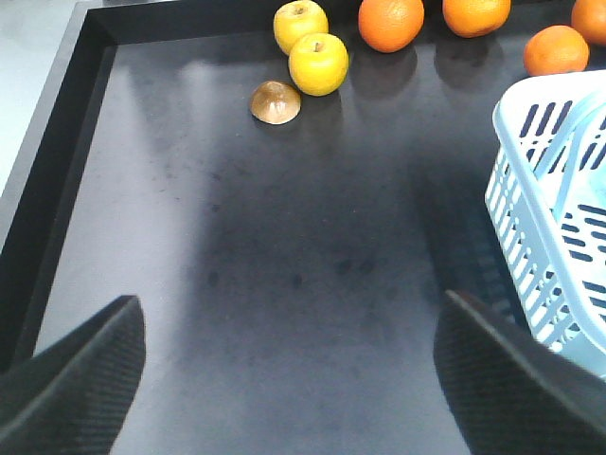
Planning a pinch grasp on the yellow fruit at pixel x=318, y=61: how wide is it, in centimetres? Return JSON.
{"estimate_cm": 7.7}
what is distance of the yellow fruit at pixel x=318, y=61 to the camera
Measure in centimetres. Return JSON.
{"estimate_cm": 60.6}
